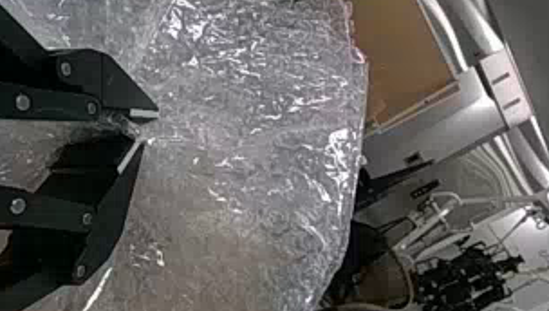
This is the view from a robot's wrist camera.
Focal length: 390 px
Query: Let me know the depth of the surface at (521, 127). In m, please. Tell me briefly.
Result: The camera is 4.53 m from the surface at (521, 127).
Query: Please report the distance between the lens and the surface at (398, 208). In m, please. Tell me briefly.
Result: Depth: 4.68 m.
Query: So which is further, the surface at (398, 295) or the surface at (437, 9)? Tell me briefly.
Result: That would be the surface at (437, 9).
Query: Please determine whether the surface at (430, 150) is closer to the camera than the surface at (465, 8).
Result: no
